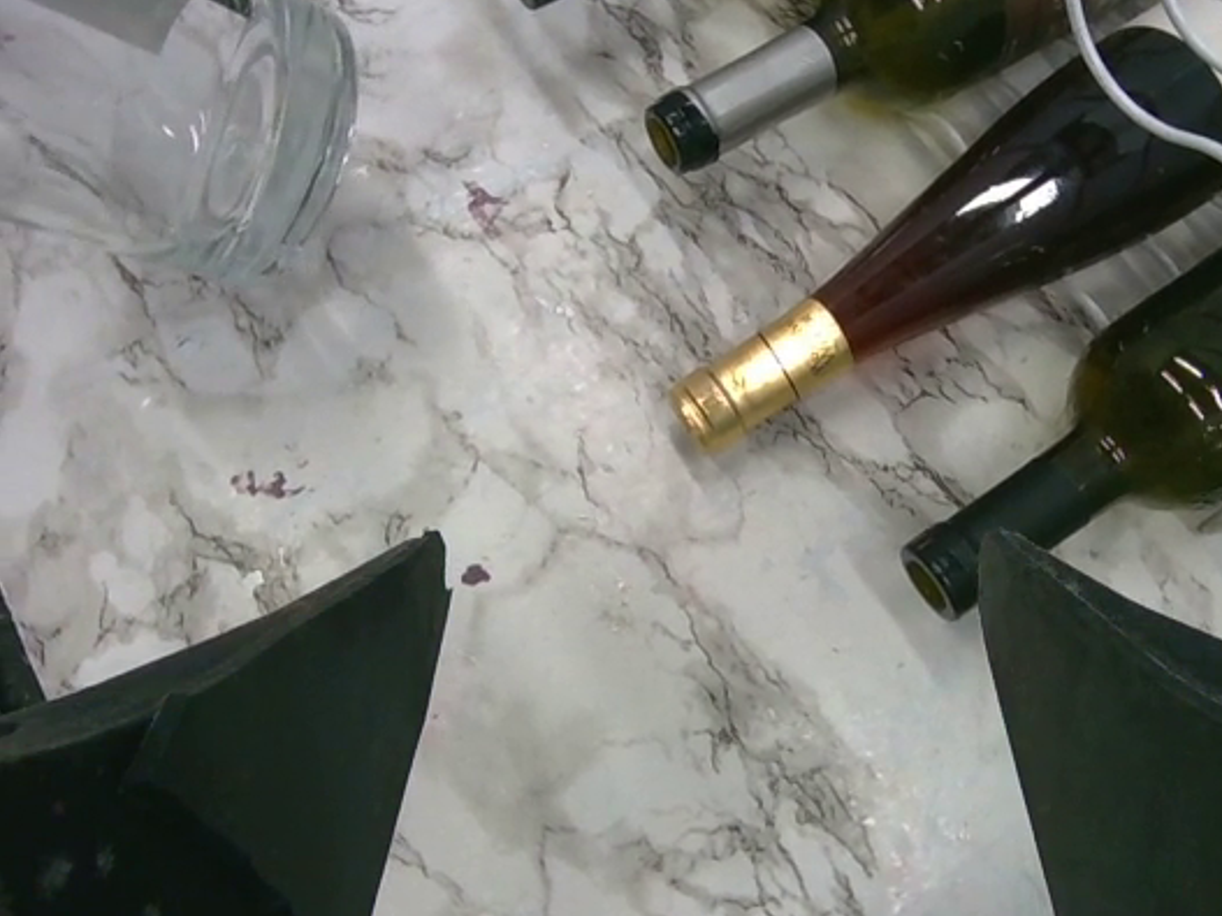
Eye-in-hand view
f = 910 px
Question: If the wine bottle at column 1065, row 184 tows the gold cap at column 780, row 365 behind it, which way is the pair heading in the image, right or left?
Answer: Right.

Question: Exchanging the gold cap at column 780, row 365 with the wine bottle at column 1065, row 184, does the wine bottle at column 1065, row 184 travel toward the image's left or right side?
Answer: Left.

